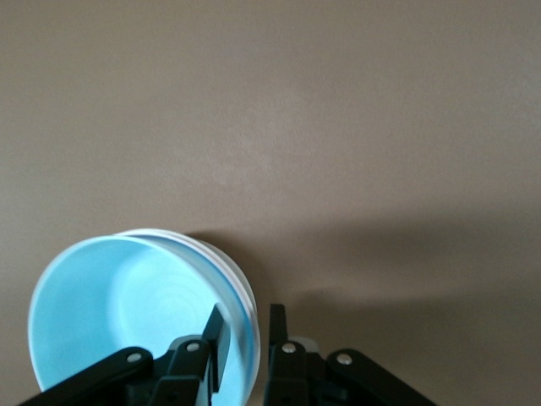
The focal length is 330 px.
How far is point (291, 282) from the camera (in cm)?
20.7
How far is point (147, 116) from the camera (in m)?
0.220
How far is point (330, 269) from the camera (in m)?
0.203
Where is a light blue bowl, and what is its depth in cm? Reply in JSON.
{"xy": [141, 288], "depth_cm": 21.1}
